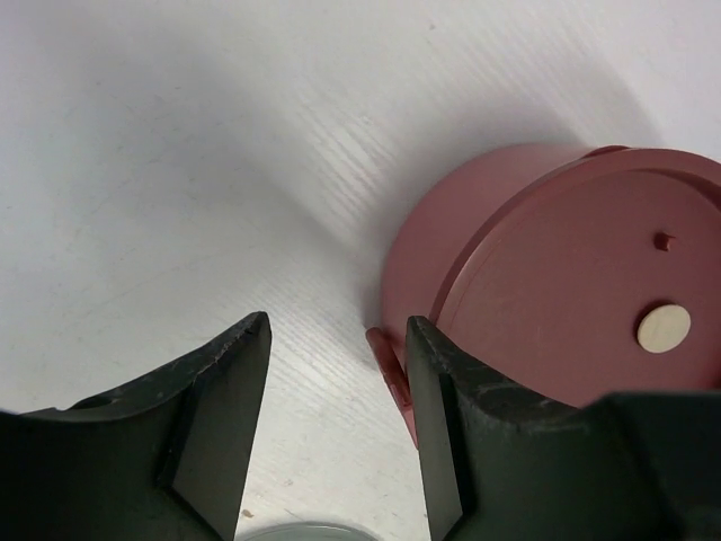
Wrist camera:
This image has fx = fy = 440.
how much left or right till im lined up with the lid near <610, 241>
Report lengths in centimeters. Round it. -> That's 9 cm to the right.
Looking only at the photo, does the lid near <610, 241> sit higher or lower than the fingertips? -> The lid near <610, 241> is higher in the photo.
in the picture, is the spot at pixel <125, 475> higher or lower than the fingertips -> In the picture, the spot at pixel <125, 475> appears lower than the fingertips.
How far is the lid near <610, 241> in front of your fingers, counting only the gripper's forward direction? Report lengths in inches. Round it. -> Still 1 in.
